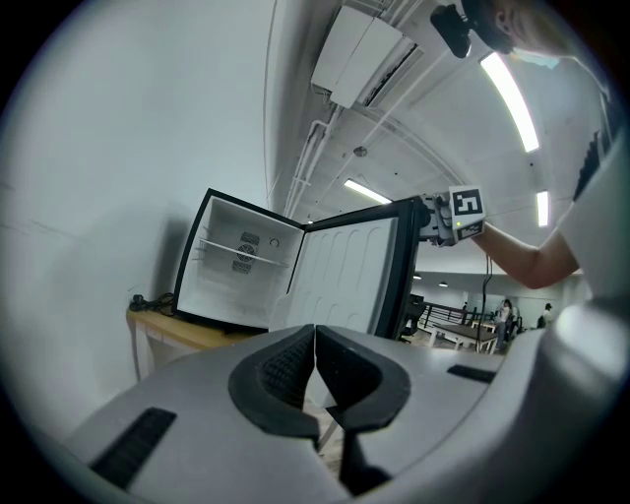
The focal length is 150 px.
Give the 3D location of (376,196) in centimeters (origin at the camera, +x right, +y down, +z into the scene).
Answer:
(130.3, -118.0, 289.5)

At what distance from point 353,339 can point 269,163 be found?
2.276 m

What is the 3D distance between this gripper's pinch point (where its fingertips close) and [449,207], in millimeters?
301

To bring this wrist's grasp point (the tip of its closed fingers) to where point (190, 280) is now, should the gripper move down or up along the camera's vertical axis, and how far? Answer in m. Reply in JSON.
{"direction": "down", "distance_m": 0.052}

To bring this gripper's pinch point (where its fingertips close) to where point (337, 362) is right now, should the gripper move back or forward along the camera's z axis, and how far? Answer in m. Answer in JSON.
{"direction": "back", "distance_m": 0.029}

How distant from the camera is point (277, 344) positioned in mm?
77

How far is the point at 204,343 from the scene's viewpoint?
368 mm

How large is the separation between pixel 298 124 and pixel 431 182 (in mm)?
3164

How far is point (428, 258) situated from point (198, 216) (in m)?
5.968

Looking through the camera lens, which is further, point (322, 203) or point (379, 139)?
point (322, 203)

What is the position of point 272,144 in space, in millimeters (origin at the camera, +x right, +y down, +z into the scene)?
(-534, -1363, 1595)

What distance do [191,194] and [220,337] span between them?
25.69 inches

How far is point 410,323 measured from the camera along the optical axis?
109.94 inches

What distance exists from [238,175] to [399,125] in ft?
7.913

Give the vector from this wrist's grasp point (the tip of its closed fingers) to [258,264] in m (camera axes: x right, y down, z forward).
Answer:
(-0.262, 0.002, 0.537)

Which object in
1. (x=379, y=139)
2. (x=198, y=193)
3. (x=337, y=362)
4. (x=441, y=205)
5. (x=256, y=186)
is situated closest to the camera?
(x=337, y=362)

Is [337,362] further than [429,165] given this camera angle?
No

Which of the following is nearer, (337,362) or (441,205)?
(337,362)

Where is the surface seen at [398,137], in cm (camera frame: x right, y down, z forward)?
(143.0, -197.3, 197.3)

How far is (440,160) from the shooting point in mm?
1971

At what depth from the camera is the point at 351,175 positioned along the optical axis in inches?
142.51

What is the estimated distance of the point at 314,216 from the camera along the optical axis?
522.9 centimetres

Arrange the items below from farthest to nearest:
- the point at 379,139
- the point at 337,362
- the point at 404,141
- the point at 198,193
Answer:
the point at 379,139 > the point at 404,141 > the point at 198,193 > the point at 337,362

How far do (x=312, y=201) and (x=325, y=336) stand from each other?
18.652 feet

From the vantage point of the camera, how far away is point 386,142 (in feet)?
7.505

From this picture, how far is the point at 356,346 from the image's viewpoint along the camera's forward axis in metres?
0.074

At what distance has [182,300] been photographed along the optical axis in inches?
16.54
